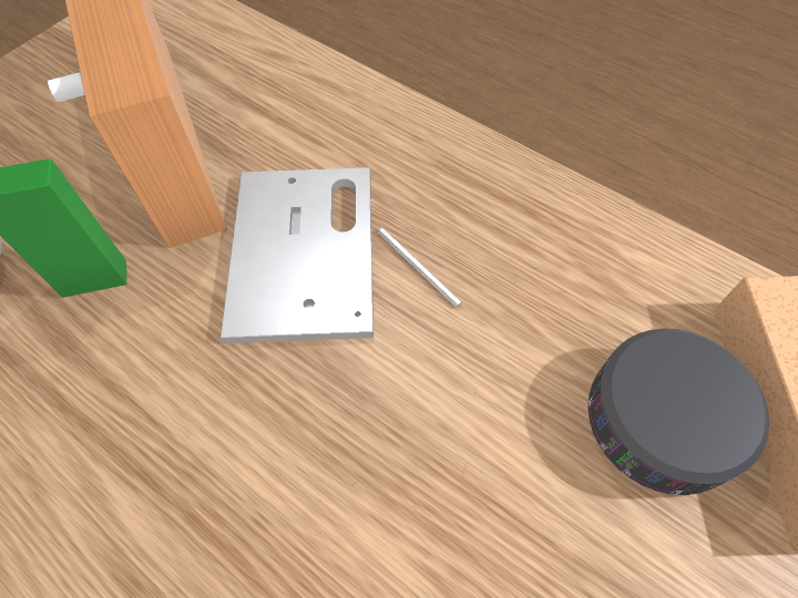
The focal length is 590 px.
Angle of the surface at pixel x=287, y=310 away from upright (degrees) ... 90
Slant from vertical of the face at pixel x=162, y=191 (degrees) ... 0
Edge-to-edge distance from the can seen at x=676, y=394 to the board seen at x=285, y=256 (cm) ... 13
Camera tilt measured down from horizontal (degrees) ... 60
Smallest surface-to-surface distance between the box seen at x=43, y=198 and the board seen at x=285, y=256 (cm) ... 7
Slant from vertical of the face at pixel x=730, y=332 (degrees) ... 0
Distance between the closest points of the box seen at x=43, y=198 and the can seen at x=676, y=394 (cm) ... 30
